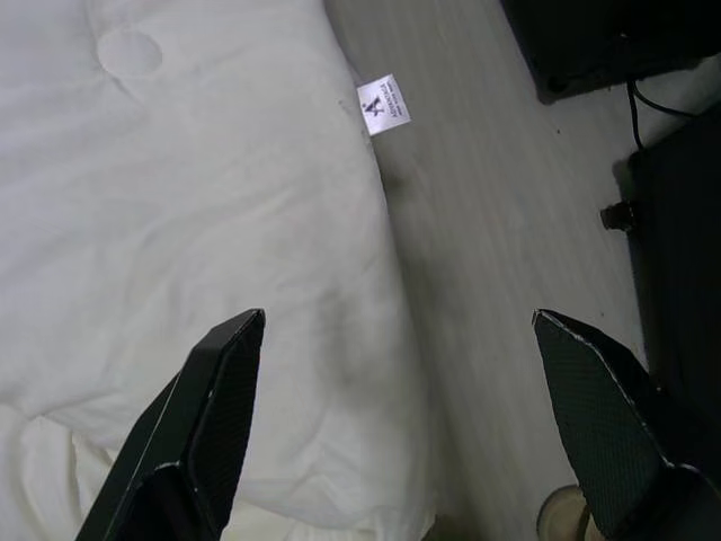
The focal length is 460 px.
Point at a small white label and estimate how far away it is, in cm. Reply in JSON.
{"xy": [383, 104], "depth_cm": 29.0}
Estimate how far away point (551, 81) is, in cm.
83.1
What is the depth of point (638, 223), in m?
0.781
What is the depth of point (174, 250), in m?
0.257
